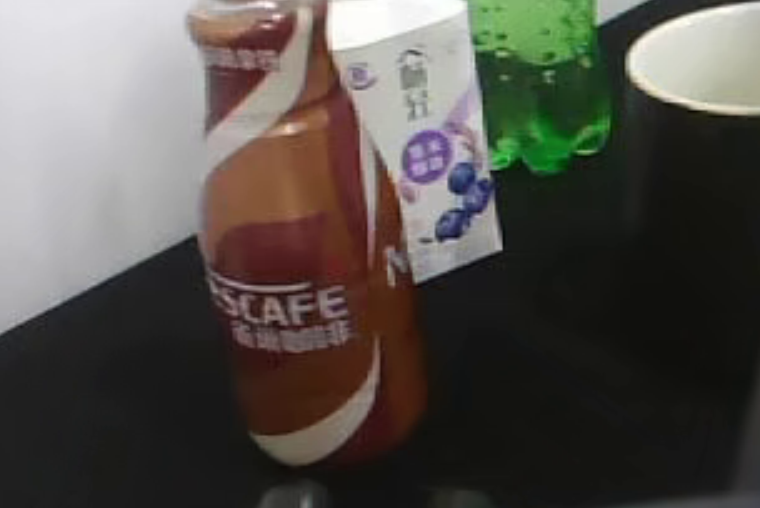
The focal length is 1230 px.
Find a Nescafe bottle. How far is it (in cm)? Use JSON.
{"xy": [296, 191], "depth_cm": 31.9}
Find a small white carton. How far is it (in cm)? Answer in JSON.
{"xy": [408, 106], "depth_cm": 41.3}
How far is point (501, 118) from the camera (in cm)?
49.5
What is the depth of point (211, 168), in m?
0.328
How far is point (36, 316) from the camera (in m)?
0.460
